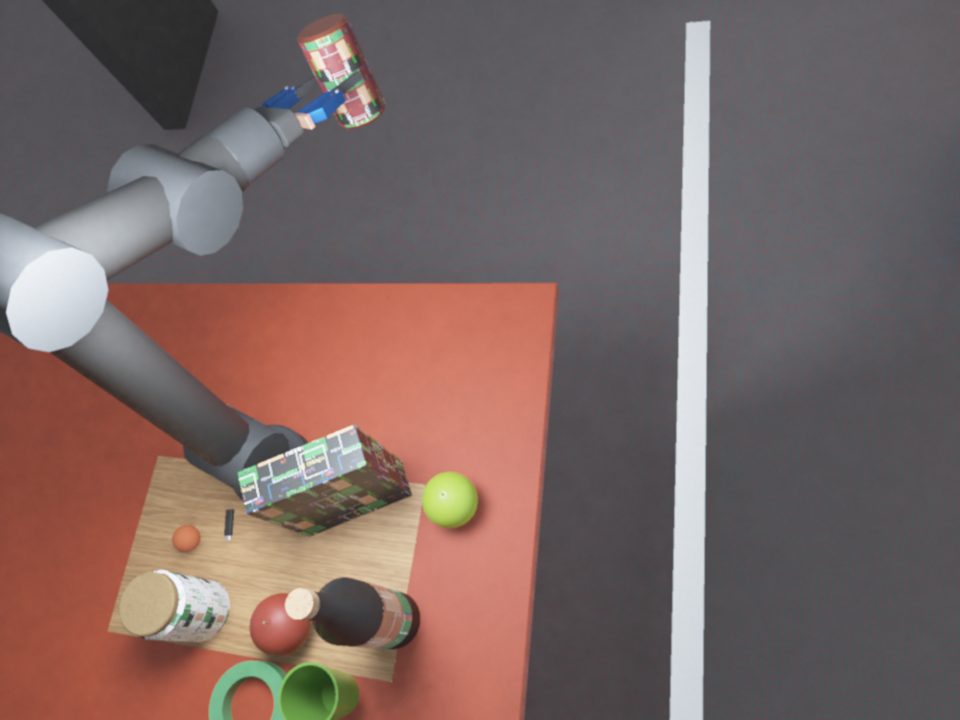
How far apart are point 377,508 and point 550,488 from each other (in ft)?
3.015

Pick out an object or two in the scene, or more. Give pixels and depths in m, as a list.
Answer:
- bottle [357,614]: 0.874 m
- box [325,483]: 0.967 m

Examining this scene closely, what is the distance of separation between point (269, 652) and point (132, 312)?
660 mm

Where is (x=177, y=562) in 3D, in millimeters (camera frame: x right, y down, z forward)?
(-454, 304, 1174)

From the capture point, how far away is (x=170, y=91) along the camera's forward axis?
103.36 inches

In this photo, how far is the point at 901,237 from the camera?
2.008 meters

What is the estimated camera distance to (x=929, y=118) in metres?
2.109

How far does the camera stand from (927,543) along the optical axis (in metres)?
1.745

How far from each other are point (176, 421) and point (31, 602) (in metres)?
0.546

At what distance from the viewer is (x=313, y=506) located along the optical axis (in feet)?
3.371

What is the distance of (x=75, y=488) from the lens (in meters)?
1.261

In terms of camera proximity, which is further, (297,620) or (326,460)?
(297,620)

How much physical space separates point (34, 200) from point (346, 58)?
2.307 meters

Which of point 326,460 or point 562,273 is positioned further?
point 562,273

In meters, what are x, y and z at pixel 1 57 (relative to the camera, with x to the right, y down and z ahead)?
(-1.883, -1.191, 3.078)

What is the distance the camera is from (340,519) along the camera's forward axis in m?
1.115

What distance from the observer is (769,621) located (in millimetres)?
1760

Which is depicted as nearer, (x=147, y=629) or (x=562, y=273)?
(x=147, y=629)
